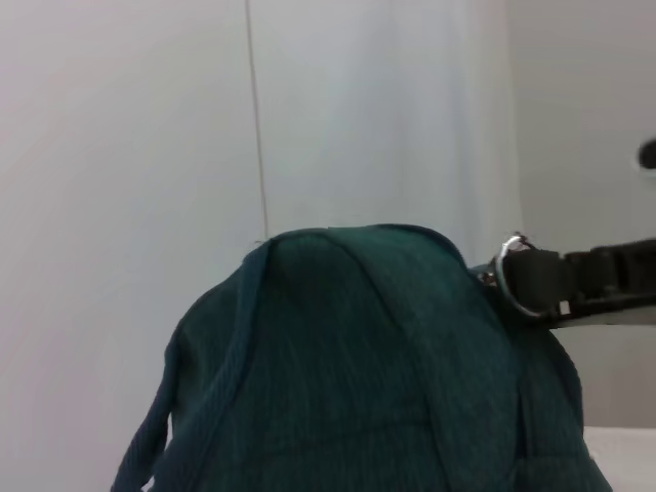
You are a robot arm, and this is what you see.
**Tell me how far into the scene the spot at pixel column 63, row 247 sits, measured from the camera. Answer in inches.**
16.6 in from the camera.

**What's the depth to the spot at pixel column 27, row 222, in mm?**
About 401 mm.

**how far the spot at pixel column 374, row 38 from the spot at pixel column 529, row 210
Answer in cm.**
approx 81.5 cm

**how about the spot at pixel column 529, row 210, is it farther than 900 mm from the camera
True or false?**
True

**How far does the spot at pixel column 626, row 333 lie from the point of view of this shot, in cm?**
Roughly 142.4 cm from the viewpoint.

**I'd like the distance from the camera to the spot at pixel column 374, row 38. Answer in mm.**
It's about 853 mm away.

